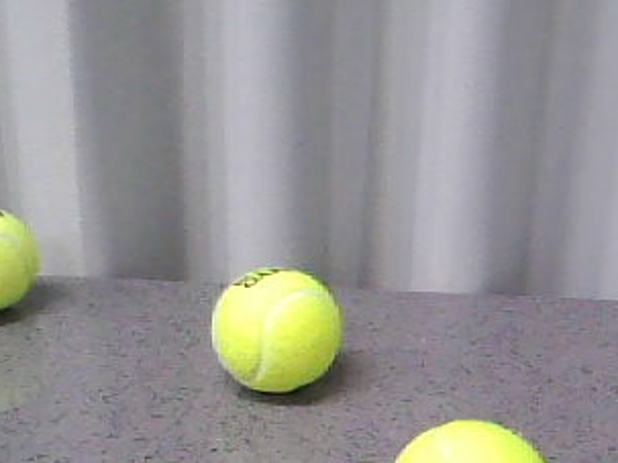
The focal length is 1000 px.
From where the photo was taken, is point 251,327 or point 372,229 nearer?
point 251,327

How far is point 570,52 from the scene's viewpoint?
2.148 ft

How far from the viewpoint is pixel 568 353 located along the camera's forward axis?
23.53 inches

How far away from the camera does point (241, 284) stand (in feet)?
1.753

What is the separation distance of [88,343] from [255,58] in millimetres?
207

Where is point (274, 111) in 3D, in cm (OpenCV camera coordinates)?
(-2.2, -7.8, 66.6)

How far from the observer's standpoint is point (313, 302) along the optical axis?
523 millimetres

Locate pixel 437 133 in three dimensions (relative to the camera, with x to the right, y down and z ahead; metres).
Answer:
(0.085, -0.065, 0.666)

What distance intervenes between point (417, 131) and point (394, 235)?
0.077m

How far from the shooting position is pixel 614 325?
2.101 ft

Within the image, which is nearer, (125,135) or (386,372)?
(386,372)

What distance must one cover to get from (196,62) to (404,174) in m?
0.156

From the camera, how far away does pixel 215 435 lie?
0.500 m

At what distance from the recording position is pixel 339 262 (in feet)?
2.362

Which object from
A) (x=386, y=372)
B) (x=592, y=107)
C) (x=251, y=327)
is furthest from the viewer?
(x=592, y=107)

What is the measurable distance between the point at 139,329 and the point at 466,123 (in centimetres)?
24.4

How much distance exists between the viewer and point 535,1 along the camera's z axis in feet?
2.102

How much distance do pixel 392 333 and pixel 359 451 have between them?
14.6cm

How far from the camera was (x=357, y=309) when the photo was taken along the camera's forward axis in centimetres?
65.7

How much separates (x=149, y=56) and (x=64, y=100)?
63 millimetres

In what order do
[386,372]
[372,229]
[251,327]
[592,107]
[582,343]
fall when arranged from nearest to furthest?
[251,327]
[386,372]
[582,343]
[592,107]
[372,229]

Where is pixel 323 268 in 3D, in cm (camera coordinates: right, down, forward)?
(1.0, 2.6, 71.7)
